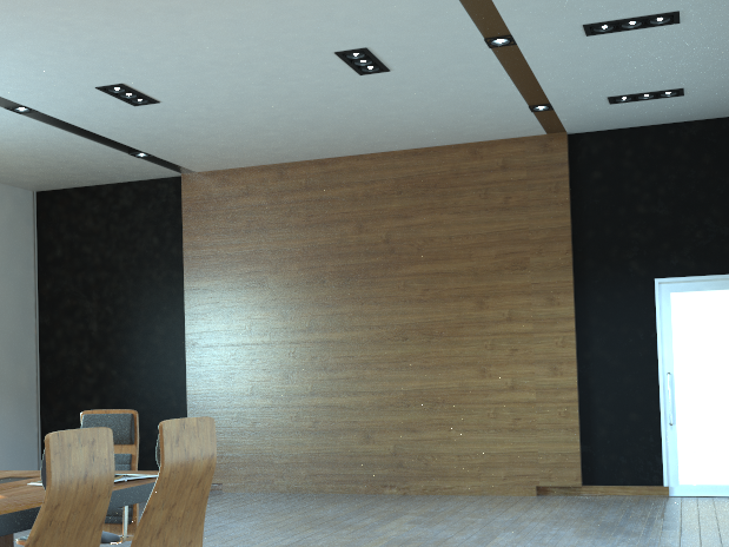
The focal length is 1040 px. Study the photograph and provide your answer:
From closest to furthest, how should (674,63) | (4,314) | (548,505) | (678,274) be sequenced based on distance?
(674,63), (548,505), (678,274), (4,314)

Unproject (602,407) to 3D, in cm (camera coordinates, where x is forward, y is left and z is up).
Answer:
(1069, -241, -136)

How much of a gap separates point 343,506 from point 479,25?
496cm

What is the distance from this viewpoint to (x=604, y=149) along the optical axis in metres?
10.9

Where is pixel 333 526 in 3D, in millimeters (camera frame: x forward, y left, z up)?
(8844, 261, -2167)

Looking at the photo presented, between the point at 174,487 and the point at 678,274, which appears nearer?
the point at 174,487

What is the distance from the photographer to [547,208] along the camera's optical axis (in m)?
10.9

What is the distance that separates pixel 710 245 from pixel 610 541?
3.90m

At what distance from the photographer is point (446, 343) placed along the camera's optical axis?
11.1m

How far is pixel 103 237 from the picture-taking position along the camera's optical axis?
1261cm

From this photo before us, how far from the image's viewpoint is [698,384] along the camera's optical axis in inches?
412

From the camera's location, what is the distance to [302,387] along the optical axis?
11.6 meters

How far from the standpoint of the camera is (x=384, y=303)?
1136 centimetres

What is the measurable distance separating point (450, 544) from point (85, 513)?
464 centimetres

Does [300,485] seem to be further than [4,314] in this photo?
No

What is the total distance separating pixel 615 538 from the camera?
7.90m

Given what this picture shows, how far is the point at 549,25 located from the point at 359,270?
14.7 ft

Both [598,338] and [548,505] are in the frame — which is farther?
[598,338]

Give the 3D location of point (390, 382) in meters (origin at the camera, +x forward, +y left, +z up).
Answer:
(11.26, -0.28, -1.18)

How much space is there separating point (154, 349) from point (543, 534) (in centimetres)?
578

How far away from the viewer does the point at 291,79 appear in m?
8.61

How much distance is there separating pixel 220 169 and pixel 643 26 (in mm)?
5719

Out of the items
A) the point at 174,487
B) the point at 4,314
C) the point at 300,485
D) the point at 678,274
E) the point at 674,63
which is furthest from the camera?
the point at 4,314
